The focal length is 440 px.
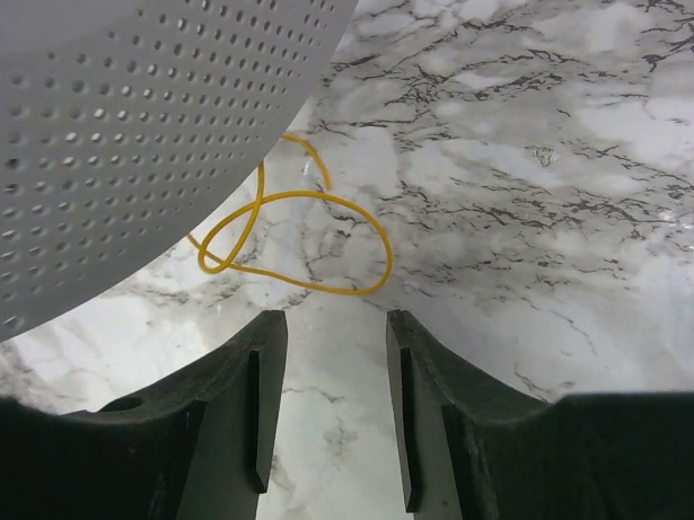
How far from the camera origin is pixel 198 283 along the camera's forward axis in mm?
232

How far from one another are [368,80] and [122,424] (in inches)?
6.83

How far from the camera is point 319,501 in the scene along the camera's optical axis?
197 mm

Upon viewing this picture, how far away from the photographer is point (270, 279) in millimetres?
211

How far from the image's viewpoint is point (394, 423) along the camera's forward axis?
181 millimetres

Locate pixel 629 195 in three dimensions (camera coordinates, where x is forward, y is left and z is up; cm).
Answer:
(14.4, -9.3, 2.1)

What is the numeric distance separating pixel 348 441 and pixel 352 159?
0.122 meters

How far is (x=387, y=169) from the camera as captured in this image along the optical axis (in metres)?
0.184

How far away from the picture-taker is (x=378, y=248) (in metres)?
0.185

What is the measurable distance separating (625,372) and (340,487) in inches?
4.89

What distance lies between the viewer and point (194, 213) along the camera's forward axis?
0.399 ft

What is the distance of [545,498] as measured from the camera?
1.50 inches

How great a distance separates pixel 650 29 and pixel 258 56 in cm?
12.8

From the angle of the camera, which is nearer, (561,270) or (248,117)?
(248,117)

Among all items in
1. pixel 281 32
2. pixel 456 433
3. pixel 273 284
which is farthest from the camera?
pixel 273 284

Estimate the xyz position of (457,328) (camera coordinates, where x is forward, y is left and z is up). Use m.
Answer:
(0.170, -0.043, -0.026)

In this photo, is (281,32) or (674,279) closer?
(281,32)

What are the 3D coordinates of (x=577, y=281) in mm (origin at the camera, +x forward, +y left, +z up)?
(151, -80, -7)

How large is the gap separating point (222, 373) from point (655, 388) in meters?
0.136

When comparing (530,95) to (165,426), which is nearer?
(165,426)

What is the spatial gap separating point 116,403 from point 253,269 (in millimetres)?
141

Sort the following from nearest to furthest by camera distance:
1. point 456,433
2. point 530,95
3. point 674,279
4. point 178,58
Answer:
point 456,433 → point 178,58 → point 674,279 → point 530,95

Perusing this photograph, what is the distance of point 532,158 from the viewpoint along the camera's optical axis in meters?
0.158
